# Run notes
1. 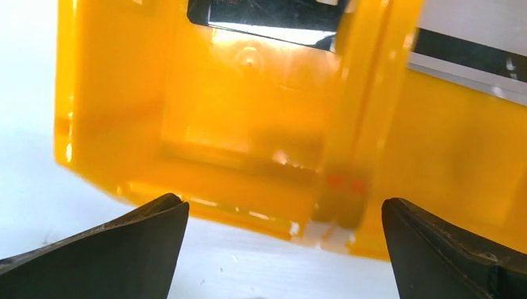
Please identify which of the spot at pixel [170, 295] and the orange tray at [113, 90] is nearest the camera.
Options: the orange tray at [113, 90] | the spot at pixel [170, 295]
the orange tray at [113, 90]
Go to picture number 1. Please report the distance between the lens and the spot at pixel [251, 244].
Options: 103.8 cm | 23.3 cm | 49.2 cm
23.3 cm
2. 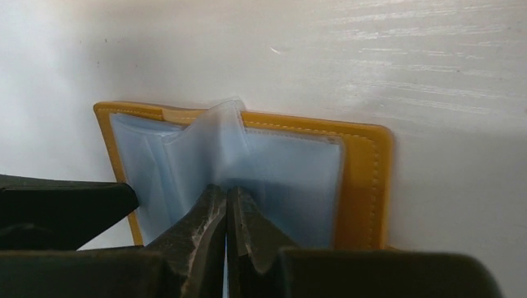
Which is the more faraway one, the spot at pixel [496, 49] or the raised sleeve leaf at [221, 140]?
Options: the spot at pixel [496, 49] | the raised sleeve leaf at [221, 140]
the raised sleeve leaf at [221, 140]
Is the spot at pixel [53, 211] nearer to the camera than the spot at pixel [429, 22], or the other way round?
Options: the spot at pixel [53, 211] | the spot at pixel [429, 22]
the spot at pixel [429, 22]
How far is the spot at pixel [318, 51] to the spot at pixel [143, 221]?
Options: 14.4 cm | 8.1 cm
14.4 cm
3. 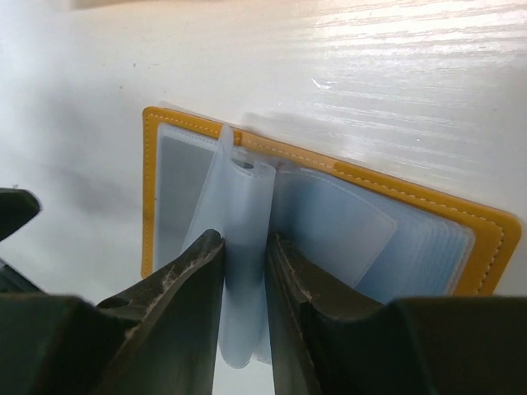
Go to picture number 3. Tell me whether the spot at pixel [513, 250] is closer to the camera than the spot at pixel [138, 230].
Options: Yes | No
Yes
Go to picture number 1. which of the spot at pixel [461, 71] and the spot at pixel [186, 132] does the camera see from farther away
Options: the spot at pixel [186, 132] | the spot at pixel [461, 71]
the spot at pixel [186, 132]
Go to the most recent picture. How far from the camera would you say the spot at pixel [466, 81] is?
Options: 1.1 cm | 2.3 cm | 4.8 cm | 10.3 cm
10.3 cm
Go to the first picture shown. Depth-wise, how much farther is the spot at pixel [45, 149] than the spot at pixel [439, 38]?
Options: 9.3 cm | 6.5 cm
6.5 cm
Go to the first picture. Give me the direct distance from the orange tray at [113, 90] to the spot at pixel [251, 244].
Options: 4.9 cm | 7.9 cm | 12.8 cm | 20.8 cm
12.8 cm
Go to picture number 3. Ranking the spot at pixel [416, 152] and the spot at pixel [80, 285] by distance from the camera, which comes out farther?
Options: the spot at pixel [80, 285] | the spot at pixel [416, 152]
the spot at pixel [80, 285]
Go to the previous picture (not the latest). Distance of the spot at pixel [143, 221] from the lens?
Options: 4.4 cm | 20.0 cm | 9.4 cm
20.0 cm
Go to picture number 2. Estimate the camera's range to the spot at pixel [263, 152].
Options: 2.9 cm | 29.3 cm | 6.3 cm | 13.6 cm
13.6 cm
